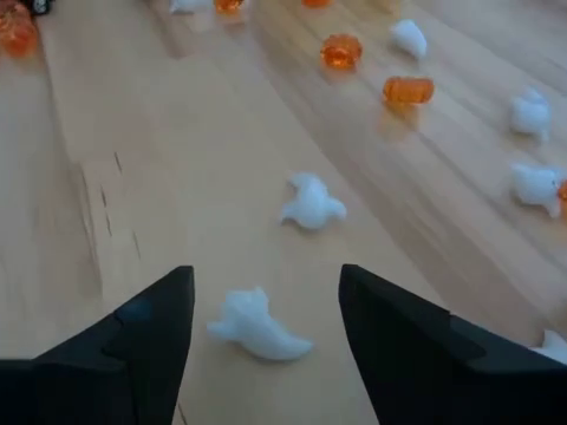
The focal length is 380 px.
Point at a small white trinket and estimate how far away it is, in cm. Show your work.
Pixel: (247, 326)
Endpoints: (225, 300), (281, 359)
Span in pixels = √((281 − 225)² + (359 − 300)²) = 81 px
Actual span ≈ 2.7 cm
Depth = focal length × actual span / span in pixels = 380 × 2.7 / 81 = 12.7 cm
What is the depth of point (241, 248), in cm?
15.0
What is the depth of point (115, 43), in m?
0.244
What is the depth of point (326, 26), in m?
0.256
